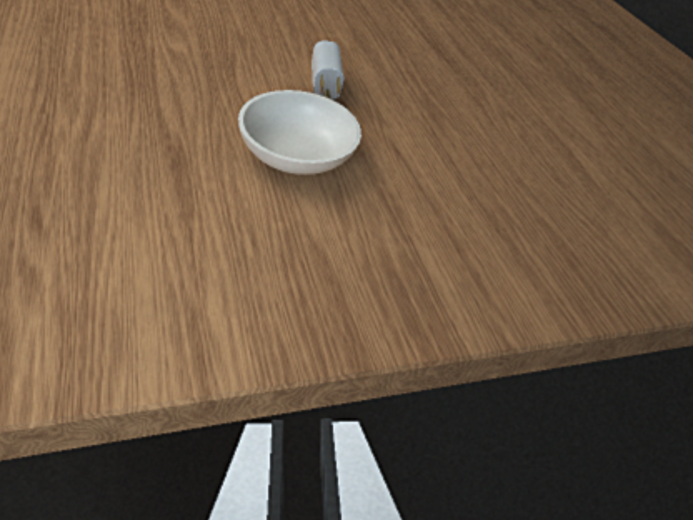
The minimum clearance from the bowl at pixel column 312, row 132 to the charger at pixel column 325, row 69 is 0.7 inches.
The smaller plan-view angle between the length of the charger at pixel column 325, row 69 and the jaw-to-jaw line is 90°.
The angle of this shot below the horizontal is 46°.
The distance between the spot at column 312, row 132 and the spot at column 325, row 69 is 2.3 inches.
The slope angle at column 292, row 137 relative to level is 2°.
